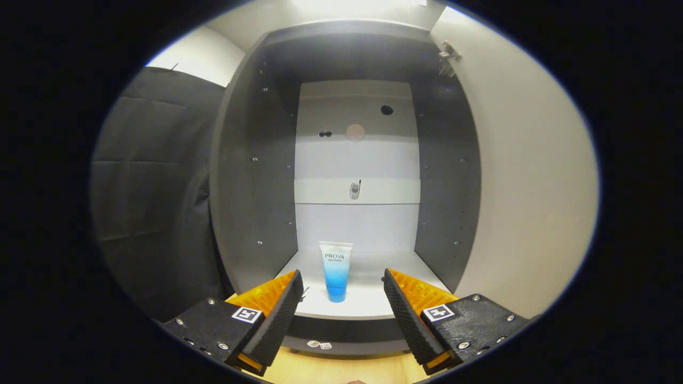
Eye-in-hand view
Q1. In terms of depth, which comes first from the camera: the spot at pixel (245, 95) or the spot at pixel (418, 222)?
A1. the spot at pixel (245, 95)

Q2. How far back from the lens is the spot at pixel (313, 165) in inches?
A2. ~18.1 inches

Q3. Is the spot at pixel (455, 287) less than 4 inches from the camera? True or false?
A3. false

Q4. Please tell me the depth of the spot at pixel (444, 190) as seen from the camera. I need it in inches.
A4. ~12.2 inches

